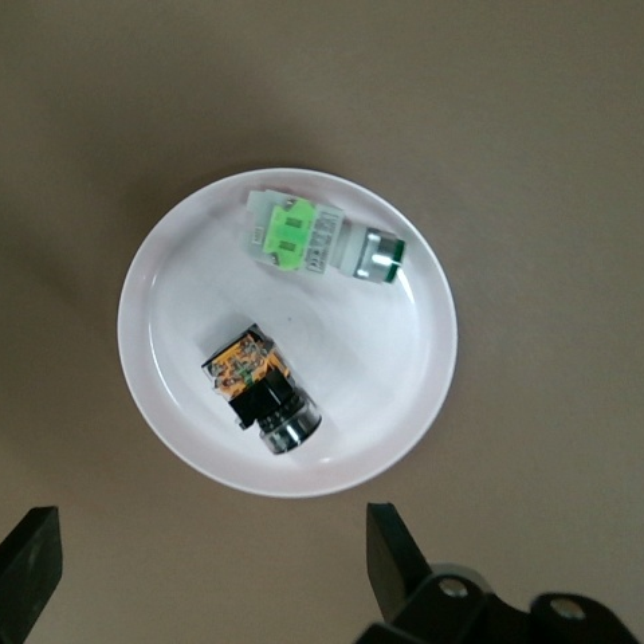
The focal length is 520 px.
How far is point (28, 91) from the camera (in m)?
0.291
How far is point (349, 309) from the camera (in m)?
0.290
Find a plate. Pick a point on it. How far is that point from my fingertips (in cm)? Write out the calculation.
Where the fingertips would meet: at (213, 513), depth: about 16.4 cm
Plate: at (368, 348), depth: about 29.3 cm
Ahead = object depth - fingertip depth = 29.3 - 16.4 = 12.9 cm
Right of the fingertips: about 7.9 cm
Down from the fingertips: about -4.6 cm
Straight-line distance = sqrt(ahead^2 + right^2 + down^2) = sqrt(12.9^2 + 7.9^2 + (-4.6)^2) = 15.8 cm
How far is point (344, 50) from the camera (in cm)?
26.3
